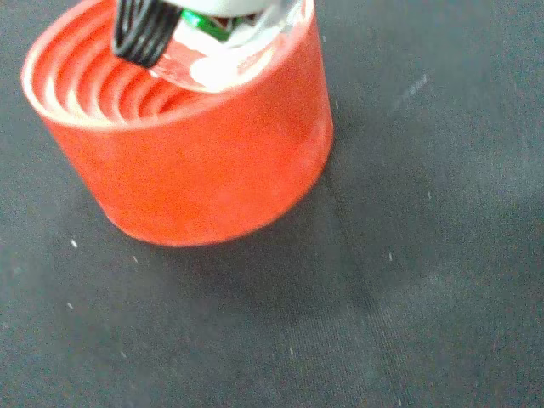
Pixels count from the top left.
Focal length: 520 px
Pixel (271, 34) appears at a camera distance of 14.6 centimetres.
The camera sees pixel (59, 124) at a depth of 14.5 centimetres.
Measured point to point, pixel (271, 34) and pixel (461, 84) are 8.7 centimetres apart.
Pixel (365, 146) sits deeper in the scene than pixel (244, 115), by 4.4 centimetres.
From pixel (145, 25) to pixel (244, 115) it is 3.4 centimetres.
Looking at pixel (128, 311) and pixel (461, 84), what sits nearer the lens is pixel (128, 311).
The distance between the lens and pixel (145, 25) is 13.7 centimetres.
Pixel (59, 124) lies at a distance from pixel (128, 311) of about 5.8 centimetres.
